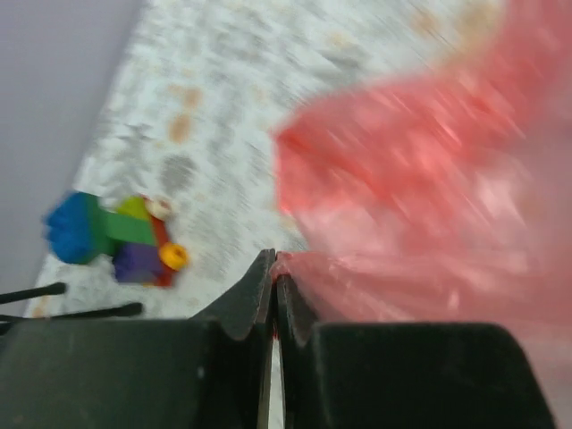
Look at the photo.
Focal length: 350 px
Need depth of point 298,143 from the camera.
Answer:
about 32.9 cm
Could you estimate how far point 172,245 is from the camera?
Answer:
about 38.7 cm
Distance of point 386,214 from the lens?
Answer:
about 27.4 cm
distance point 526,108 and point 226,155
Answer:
about 27.4 cm
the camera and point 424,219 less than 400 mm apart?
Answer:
yes
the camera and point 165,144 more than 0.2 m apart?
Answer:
yes
